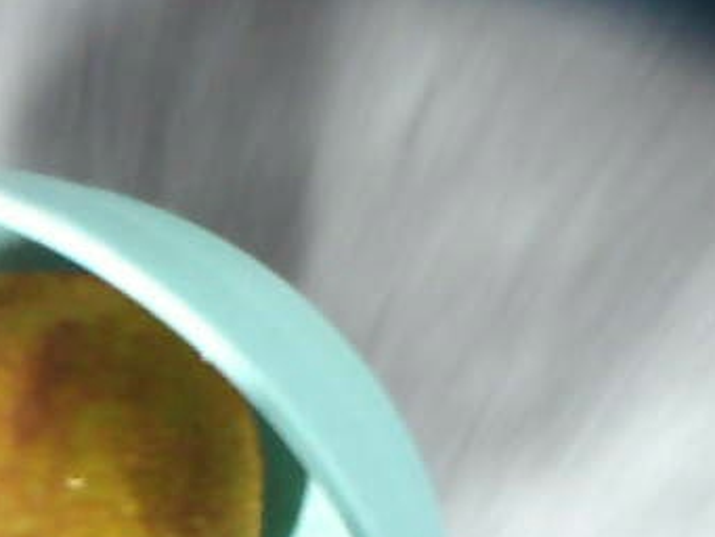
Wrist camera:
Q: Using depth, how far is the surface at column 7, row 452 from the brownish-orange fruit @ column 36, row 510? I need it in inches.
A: Looks like 0.3 inches.
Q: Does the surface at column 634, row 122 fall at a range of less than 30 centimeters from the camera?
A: yes
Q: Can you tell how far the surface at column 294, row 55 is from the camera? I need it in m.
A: Maybe 0.169 meters.
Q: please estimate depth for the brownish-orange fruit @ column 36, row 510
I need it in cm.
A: About 10.8 centimeters.
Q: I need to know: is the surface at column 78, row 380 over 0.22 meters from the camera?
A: no
